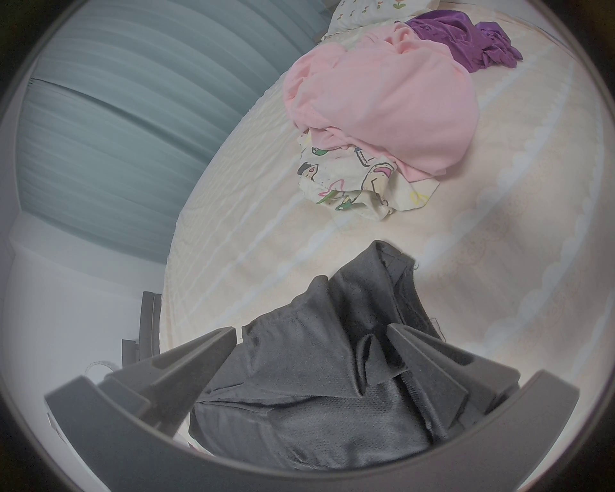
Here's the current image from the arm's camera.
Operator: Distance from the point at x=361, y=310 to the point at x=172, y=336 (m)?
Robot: Somewhere around 0.746 m.
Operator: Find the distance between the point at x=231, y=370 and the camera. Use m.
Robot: Maybe 0.197 m.
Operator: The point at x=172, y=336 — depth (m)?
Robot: Roughly 0.490 m from the viewpoint.
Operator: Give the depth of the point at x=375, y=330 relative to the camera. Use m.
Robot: I'd estimate 0.104 m.
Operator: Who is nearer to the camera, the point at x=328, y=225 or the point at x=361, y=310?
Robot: The point at x=361, y=310 is nearer the lens.
